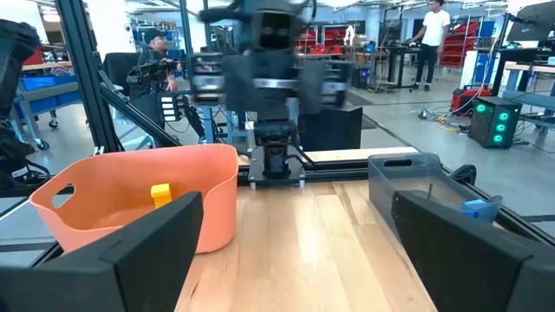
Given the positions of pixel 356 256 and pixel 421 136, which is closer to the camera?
pixel 356 256

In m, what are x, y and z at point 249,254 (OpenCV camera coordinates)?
(-0.040, 0.149, 0.416)

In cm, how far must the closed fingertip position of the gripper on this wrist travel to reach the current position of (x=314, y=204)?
44.1

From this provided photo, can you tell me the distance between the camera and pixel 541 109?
3.213 m

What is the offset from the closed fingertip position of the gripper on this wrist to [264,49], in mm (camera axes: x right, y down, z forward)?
(-24, -141, 220)

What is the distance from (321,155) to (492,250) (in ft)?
2.286

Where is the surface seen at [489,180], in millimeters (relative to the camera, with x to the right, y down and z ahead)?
(1751, 220, 2277)

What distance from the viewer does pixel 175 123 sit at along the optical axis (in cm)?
191.8

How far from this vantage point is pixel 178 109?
1.882m

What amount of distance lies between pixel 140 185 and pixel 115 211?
0.063m

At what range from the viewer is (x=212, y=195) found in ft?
1.220

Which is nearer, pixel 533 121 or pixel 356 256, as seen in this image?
pixel 356 256

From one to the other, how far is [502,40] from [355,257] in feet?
14.033

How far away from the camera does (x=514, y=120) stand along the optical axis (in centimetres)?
285.3

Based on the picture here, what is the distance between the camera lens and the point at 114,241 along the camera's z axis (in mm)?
66

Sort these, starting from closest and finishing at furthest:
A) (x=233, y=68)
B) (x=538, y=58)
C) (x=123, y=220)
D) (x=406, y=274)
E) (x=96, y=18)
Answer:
(x=233, y=68)
(x=406, y=274)
(x=123, y=220)
(x=538, y=58)
(x=96, y=18)

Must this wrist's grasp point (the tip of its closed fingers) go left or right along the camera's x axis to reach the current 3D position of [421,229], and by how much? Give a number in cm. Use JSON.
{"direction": "right", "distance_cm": 3.6}

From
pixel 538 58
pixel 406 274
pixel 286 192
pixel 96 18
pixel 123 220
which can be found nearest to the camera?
pixel 406 274

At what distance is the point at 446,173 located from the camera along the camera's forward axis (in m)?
0.533

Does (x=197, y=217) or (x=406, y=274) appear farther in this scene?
(x=406, y=274)

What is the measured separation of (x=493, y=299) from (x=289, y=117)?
1.756 ft

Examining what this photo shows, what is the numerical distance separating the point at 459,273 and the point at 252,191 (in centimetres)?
53.0

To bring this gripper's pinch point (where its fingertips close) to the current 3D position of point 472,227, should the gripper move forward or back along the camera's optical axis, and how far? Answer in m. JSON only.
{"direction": "back", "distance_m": 0.038}

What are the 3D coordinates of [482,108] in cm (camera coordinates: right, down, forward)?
(227.9, -49.9, 306.5)

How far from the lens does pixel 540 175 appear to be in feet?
7.760

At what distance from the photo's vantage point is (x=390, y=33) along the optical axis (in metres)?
4.826

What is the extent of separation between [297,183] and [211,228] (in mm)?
260
